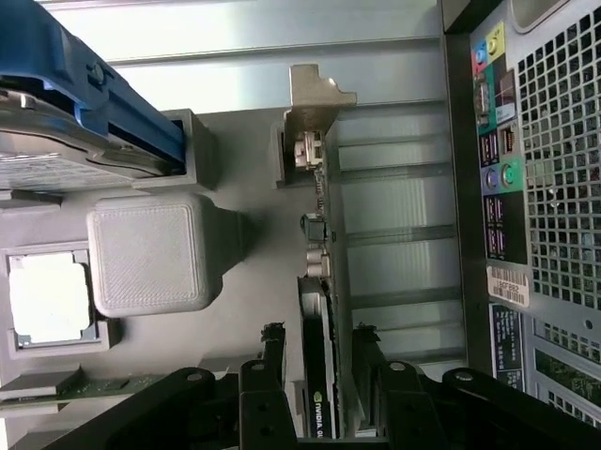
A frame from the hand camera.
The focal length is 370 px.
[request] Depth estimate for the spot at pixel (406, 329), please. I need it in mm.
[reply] 232 mm.
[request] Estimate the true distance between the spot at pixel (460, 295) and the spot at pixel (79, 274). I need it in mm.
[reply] 227 mm.
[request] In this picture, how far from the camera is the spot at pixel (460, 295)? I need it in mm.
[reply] 229 mm.
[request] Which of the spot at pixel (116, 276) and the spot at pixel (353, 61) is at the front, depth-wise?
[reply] The spot at pixel (116, 276).
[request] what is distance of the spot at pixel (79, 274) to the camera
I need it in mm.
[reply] 209 mm.
